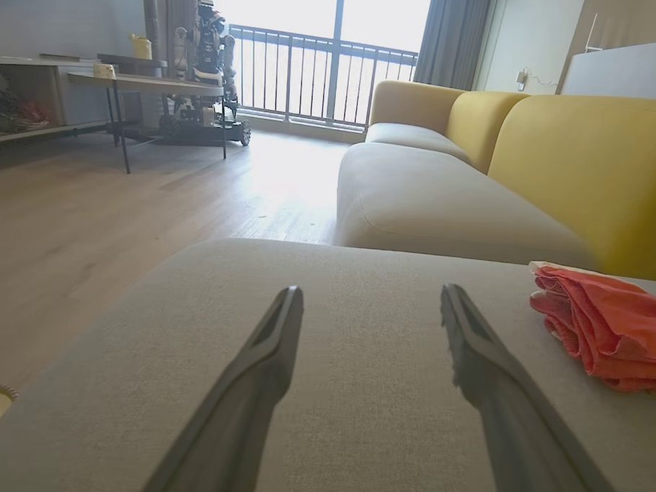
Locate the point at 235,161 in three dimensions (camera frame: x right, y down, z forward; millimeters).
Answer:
(-624, -573, 2520)

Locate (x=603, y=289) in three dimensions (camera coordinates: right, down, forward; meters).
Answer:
(0.254, 0.040, 0.292)

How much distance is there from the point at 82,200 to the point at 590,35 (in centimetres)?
248.1

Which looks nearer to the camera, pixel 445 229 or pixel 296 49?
pixel 445 229

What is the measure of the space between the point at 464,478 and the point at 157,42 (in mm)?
3799

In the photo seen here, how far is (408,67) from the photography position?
3.71 m

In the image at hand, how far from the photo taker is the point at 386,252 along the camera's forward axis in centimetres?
52.3

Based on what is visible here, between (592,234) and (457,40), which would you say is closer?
(592,234)

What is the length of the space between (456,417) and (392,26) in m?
4.16

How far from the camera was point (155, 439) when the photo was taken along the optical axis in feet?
0.77

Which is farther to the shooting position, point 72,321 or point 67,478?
point 72,321

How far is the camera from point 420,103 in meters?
2.80

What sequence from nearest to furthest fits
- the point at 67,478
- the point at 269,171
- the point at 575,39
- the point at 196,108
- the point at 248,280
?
the point at 67,478 < the point at 248,280 < the point at 575,39 < the point at 269,171 < the point at 196,108

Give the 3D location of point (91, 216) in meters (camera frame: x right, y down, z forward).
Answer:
(-0.935, -0.115, 1.495)

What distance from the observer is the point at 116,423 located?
0.806ft

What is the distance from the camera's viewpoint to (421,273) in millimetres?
458

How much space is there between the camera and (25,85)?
6.972ft

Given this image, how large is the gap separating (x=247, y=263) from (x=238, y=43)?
13.663ft

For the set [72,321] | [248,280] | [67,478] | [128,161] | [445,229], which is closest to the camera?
[67,478]

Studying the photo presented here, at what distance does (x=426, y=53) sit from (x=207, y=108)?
7.051ft

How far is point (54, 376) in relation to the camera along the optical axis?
0.966 ft

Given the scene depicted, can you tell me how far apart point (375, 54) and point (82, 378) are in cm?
409.8

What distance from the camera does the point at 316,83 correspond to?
3944mm
